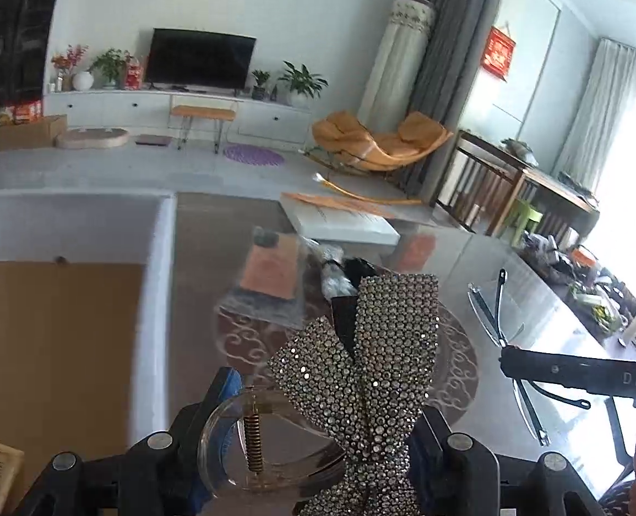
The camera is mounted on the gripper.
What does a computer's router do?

Directs data between networks

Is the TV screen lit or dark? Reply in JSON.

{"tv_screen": "dark"}

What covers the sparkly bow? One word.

Rhinestones

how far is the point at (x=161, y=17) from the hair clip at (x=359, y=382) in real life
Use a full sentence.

The estimated distance from the point at (x=161, y=17) to the hair clip at (x=359, y=382) is 343 cm.

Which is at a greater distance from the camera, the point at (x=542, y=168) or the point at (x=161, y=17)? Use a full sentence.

Of the point at (x=542, y=168) and the point at (x=161, y=17), the more remote from the camera is the point at (x=542, y=168).

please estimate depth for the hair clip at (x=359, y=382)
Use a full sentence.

The hair clip at (x=359, y=382) is at a depth of 8 cm.

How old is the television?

The photo can't show how old the television is.

